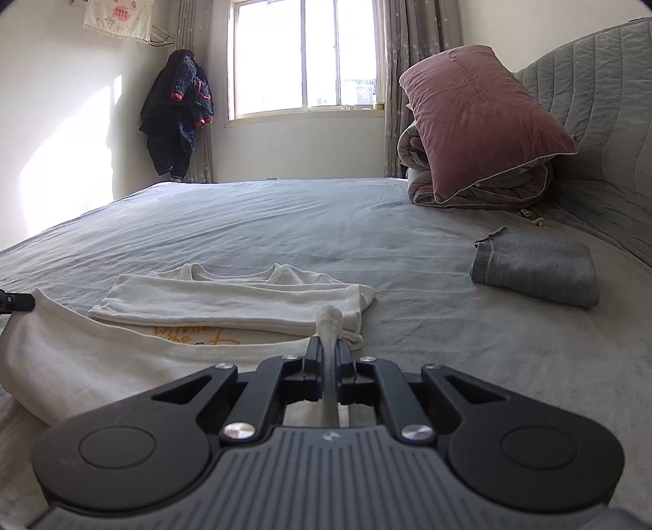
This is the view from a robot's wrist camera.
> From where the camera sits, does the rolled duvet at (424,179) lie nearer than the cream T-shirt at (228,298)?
Nope.
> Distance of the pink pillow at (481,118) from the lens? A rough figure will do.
About 608 millimeters.
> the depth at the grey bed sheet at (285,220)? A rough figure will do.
About 739 millimeters.
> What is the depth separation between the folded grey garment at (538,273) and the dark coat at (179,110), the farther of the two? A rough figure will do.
About 1697 millimeters.
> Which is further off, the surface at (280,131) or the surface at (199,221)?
The surface at (280,131).
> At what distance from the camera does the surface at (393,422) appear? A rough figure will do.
About 60 millimeters.
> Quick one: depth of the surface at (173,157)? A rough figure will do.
About 2147 millimeters.
